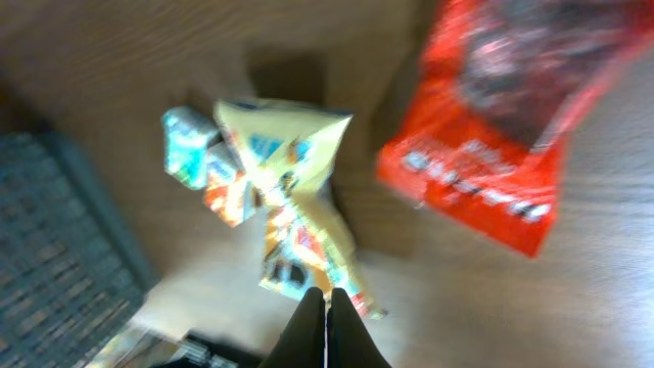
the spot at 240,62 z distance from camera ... 28.5 centimetres
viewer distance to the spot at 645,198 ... 19.0 centimetres
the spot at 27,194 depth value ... 45.6 centimetres
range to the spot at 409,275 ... 31.0 centimetres
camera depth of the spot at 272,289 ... 44.3 centimetres
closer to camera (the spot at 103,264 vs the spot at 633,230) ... the spot at 633,230
